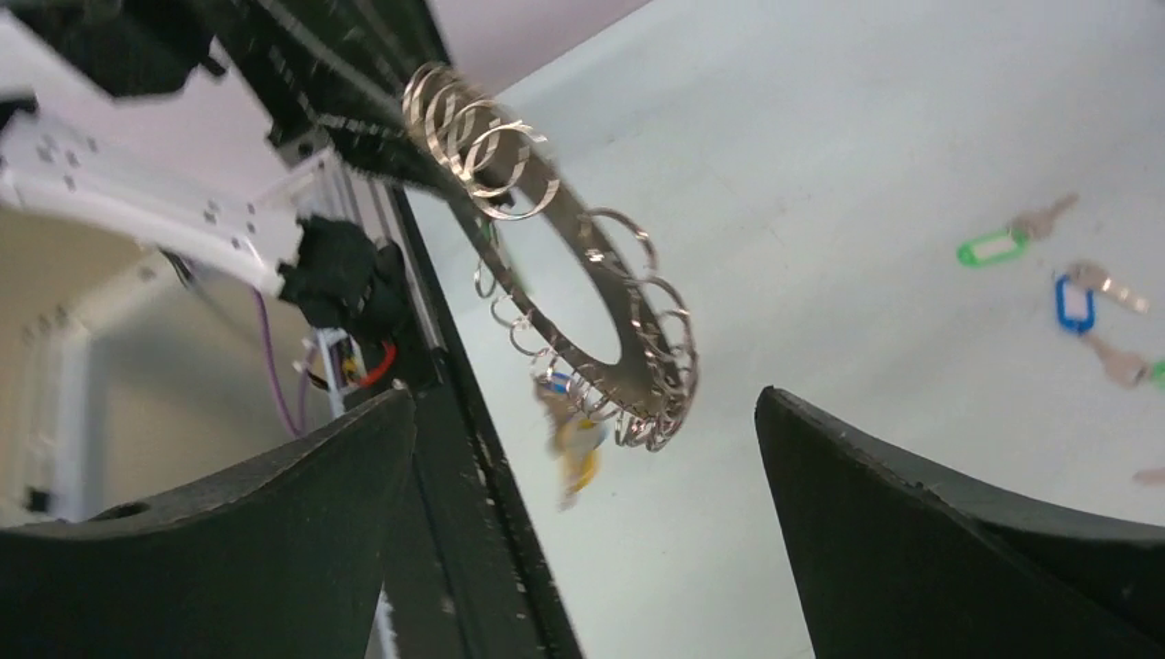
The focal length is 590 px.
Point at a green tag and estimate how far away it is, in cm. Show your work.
Position in the image: (1000, 246)
Edge pixels: (958, 259), (1025, 239)
Apparent size = sqrt((1025 - 958)**2 + (259 - 239)**2) = 70 px
True size ~ 5.2 cm
Depth = focal length * true size / apparent size = 590 * 5.2 / 70 = 43.8 cm
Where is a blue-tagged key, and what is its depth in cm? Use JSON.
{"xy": [1073, 298], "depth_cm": 43.5}
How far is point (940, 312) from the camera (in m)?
0.463
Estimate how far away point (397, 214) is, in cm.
70.8
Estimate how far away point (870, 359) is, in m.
0.465
